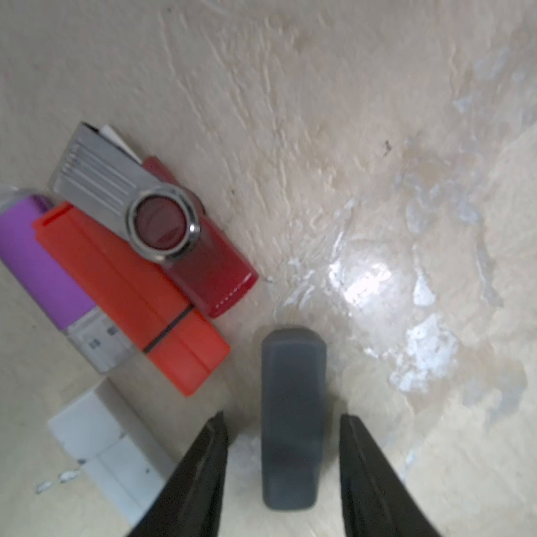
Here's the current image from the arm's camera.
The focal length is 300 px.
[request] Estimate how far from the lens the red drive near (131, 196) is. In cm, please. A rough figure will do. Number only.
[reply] 7
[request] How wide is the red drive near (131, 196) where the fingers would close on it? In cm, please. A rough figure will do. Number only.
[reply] 2
